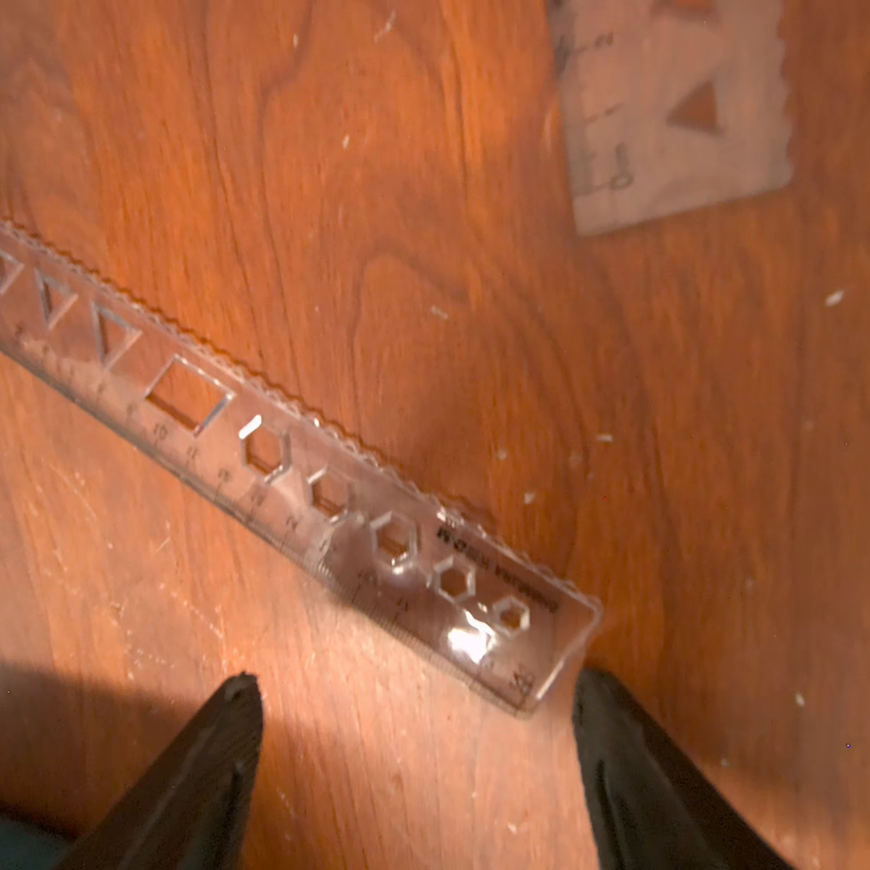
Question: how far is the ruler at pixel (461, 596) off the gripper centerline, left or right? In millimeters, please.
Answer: Right by 7mm.

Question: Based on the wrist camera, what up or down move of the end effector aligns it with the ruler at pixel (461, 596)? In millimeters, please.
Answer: Up by 14mm.

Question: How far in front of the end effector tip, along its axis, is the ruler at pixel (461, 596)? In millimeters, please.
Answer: 14mm.

